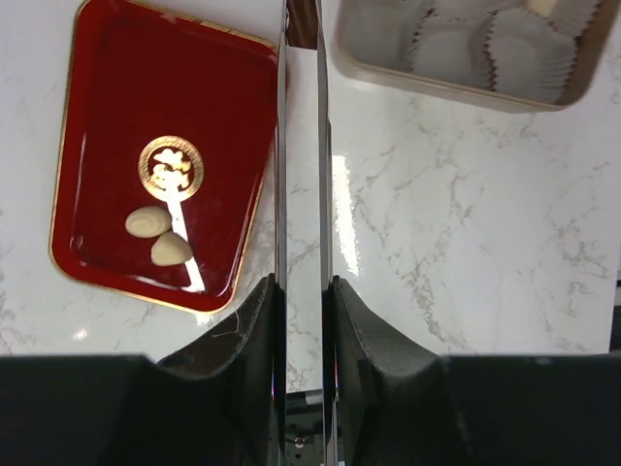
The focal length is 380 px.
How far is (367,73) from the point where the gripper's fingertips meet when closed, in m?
0.215

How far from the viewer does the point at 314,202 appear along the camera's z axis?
34.2cm

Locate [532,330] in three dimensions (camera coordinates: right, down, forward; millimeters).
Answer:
(227, 98, 382)

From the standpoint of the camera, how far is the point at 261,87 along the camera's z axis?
314mm

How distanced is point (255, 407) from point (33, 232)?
1.176ft

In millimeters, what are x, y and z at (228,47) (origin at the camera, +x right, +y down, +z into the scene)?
(-64, -150, 303)

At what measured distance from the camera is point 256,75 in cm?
31.1

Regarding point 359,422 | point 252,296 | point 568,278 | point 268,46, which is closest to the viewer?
point 359,422

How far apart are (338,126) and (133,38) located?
0.180m

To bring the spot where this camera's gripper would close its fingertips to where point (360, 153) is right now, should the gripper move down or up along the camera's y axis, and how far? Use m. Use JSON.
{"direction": "up", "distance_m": 0.090}

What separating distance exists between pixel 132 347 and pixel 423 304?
294mm

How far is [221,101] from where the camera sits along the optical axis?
1.038 feet

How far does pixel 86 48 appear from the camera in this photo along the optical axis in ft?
0.960

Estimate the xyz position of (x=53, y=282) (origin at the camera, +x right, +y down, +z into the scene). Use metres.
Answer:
(-0.244, 0.047, 0.360)

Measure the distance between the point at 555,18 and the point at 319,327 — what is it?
0.325 meters

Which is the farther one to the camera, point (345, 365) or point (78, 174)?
point (78, 174)

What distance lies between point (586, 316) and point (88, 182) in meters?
0.493

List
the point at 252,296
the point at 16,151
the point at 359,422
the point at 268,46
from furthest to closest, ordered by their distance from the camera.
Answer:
the point at 16,151, the point at 268,46, the point at 252,296, the point at 359,422

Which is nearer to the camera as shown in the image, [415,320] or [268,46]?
[268,46]

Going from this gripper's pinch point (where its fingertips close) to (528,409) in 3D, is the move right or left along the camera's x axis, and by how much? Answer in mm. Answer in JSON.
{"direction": "right", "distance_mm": 20}

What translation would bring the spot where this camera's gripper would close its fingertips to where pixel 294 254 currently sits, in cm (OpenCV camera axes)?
(-1.1, -0.1, 20.7)

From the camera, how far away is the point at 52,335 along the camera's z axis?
1.231 ft

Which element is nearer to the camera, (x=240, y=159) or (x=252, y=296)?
(x=252, y=296)

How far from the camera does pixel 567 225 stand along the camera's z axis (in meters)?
0.352

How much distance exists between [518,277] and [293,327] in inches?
8.85

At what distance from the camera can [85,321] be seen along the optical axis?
0.371 m

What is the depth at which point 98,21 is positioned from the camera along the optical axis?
289 millimetres
